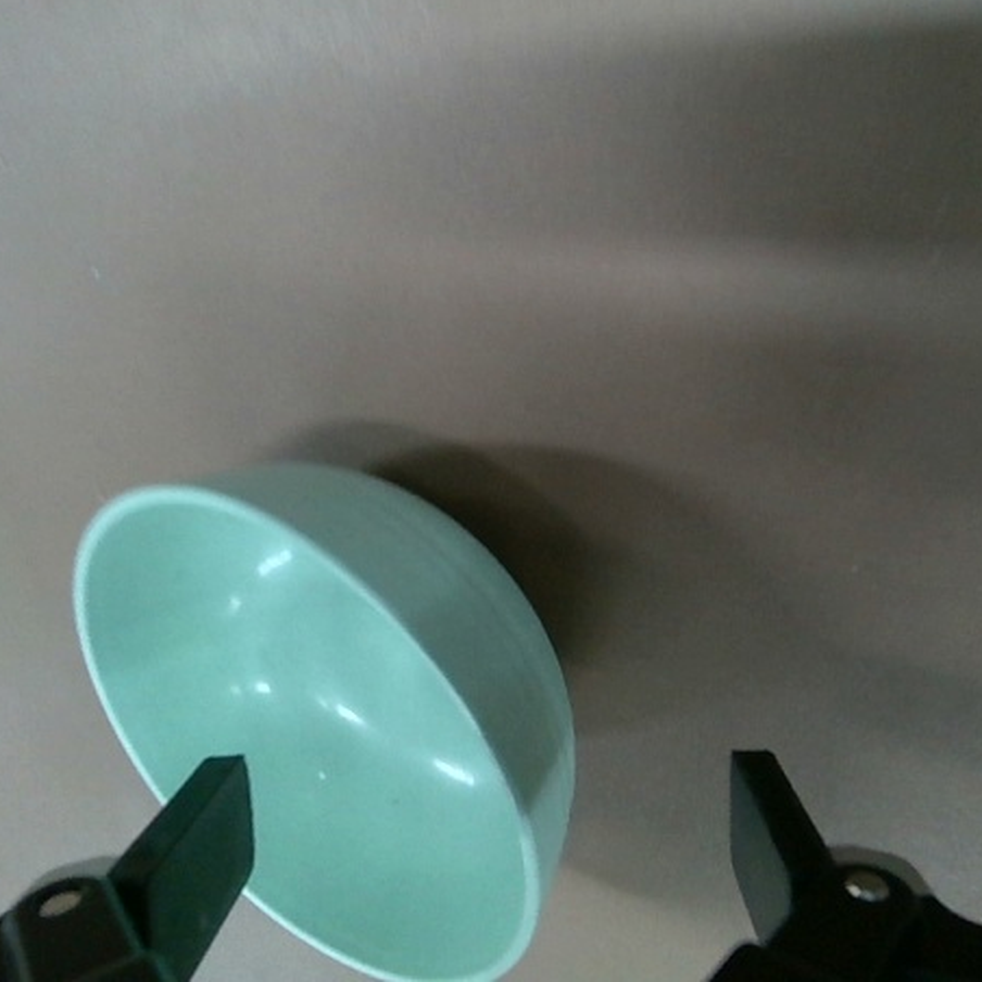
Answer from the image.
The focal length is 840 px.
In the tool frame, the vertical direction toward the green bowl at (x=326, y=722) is down.
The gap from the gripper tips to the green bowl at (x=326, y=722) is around 10.3 centimeters.
